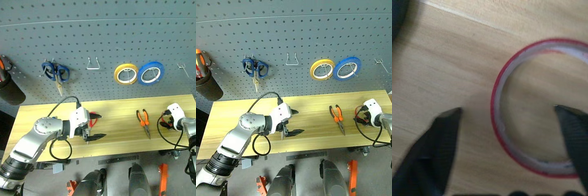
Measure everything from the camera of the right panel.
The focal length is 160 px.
Seen from the camera, the thin red tape located at (x=499, y=135) lies at a depth of 0.106 m.
From the lens, the point at (x=529, y=136) is about 0.108 m away.
The z-distance from the camera to the point at (x=451, y=113) is 0.089 m.
Measured in 3D, the distance from the thin red tape located at (x=499, y=135) to the point at (x=478, y=24) is 0.077 m.
The distance from the camera to the point at (x=573, y=99) comes out to 0.107 m.
